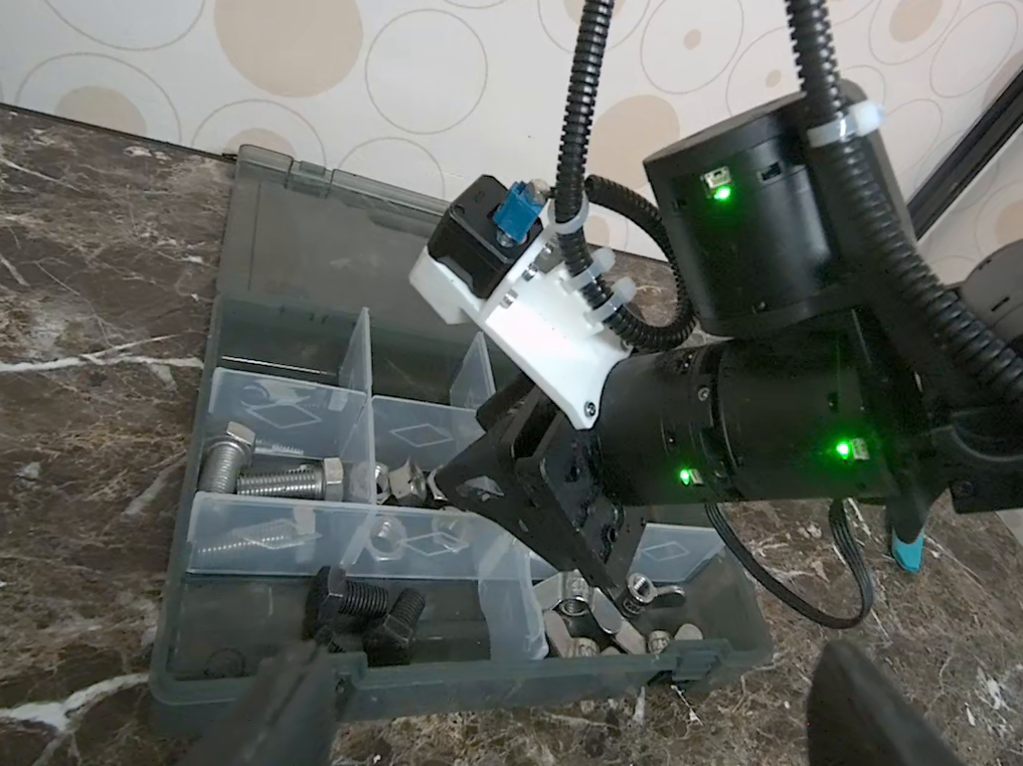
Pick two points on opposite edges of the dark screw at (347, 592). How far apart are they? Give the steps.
Physical span ≈ 3.3 cm
Endpoints: (306, 604), (378, 585)
Apparent span = √((378 - 306)² + (604 - 585)²) = 74 px
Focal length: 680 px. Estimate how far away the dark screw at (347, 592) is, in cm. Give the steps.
Depth = focal length · physical span / apparent span = 680 · 3.3 / 74 = 30.3 cm
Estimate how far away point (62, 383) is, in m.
0.34
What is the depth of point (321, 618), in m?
0.30
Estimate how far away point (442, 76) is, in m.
0.59
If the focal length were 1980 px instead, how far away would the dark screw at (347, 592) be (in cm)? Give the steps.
Depth = focal length · physical span / apparent span = 1980 · 3.3 / 74 = 88.3 cm
